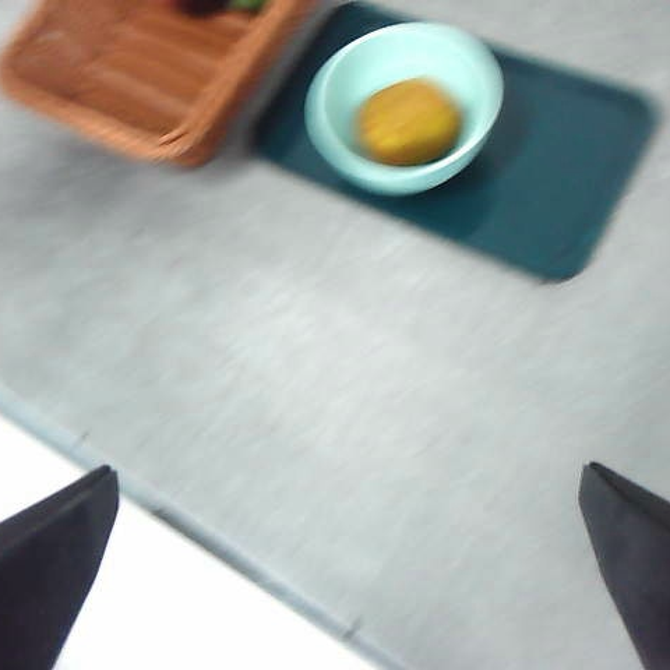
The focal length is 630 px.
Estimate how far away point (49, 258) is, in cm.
48.2
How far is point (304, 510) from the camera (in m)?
0.388
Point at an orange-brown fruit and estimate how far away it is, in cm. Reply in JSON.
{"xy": [408, 122], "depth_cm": 41.6}
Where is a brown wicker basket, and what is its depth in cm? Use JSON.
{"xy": [143, 71], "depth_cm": 51.7}
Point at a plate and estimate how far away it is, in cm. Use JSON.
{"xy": [560, 168], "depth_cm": 43.7}
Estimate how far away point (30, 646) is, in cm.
9.5
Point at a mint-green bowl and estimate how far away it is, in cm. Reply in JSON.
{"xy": [338, 97], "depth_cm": 43.4}
